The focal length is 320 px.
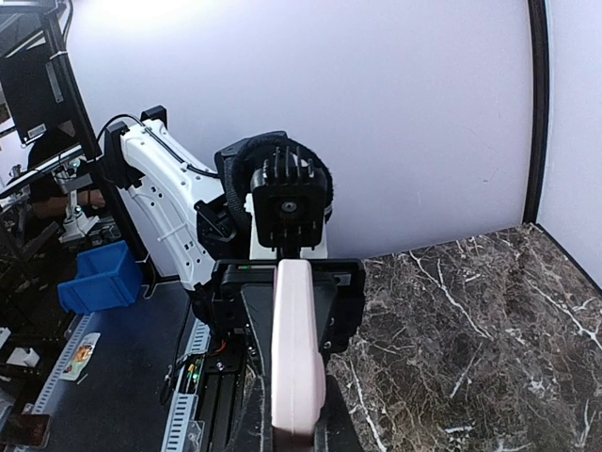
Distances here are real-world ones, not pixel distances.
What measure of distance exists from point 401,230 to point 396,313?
24.0 cm

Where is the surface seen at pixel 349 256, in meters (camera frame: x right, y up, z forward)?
(0.138, -0.072, 0.768)

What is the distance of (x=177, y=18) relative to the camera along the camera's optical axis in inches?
19.50

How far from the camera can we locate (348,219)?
2.360ft

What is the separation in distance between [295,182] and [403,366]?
1.413 feet

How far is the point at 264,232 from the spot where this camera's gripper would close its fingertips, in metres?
0.10

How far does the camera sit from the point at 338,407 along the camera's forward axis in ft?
0.24

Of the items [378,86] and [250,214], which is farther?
[378,86]

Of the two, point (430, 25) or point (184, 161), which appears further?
point (430, 25)

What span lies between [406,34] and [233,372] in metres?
0.70

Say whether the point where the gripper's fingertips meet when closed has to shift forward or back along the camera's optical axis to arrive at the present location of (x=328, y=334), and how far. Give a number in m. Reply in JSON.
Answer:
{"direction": "forward", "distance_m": 0.084}

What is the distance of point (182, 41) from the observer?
1.711 ft

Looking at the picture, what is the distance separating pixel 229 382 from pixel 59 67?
0.71 m

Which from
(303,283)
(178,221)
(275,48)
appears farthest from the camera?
(275,48)

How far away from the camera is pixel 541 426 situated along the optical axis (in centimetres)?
29.5

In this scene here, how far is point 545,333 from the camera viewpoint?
41.4cm

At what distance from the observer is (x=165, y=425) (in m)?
0.44

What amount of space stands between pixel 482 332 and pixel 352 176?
403 millimetres

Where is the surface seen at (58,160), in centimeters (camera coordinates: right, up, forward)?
(-62.6, 17.7, 69.7)

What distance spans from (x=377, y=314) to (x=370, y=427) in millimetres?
222

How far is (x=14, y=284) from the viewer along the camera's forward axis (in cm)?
246.3

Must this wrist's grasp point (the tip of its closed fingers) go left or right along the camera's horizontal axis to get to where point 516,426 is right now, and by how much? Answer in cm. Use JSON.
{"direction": "right", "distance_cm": 31.1}

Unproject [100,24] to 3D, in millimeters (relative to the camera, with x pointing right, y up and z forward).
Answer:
(-389, 410, 484)

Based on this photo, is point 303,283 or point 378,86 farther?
point 378,86

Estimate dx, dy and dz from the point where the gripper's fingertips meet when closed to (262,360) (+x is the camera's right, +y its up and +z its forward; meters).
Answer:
(-0.015, -0.016, 0.060)

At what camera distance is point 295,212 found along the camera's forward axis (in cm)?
16.2

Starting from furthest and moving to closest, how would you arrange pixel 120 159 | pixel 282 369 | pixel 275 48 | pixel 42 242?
1. pixel 42 242
2. pixel 275 48
3. pixel 120 159
4. pixel 282 369
